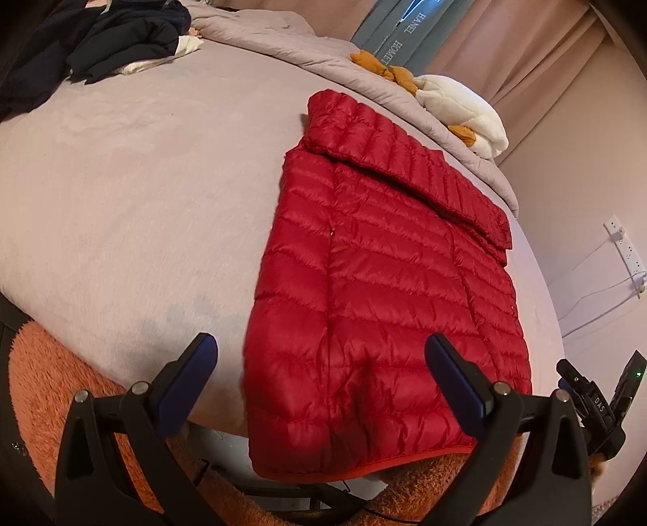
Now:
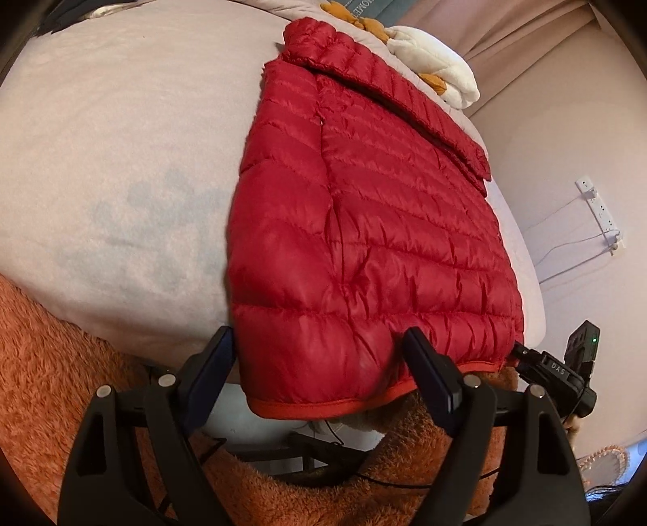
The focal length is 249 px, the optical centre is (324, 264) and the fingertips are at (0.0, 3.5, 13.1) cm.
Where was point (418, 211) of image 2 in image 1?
[410, 321]
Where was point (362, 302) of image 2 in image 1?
[340, 410]
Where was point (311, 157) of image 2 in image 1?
[315, 281]
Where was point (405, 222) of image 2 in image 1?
[391, 340]
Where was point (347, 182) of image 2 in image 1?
[343, 305]
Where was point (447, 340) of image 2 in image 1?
[417, 434]
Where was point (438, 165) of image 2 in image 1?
[451, 250]
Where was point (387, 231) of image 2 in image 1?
[371, 352]
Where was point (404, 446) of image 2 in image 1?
[394, 502]
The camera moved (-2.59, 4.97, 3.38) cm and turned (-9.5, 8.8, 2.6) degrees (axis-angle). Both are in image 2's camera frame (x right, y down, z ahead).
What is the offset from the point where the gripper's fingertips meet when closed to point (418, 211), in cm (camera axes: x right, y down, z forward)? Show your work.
Same point in image 1: (410, 321)
Lens distortion: too large to triangulate
Estimated depth ≈ 16.8 cm
Right of the camera ≈ 6.9 cm
Down from the camera ≈ -3.8 cm
Offset = (right, down, depth) - fingertips = (6.9, -3.8, 16.8) - (0.0, 3.5, 13.1) = (6.9, -7.3, 3.7) cm
Is that point where the fingertips would close? no
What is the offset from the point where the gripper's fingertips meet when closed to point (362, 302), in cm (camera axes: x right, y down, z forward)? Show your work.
Same point in image 1: (340, 410)
Lens distortion: too large to triangulate
Estimated depth ≈ 11.1 cm
Right of the camera = (x - centre x) * depth / focal length = (362 - 324) * 11.1 / 249 = 1.7 cm
Down from the camera = (y - centre y) * depth / focal length = (302 - 264) * 11.1 / 249 = 1.7 cm
Offset = (right, down, depth) - fingertips = (1.7, 1.7, 11.1) - (0.0, 3.5, 13.1) = (1.7, -1.8, -2.0) cm
Is that point where the fingertips would close? no
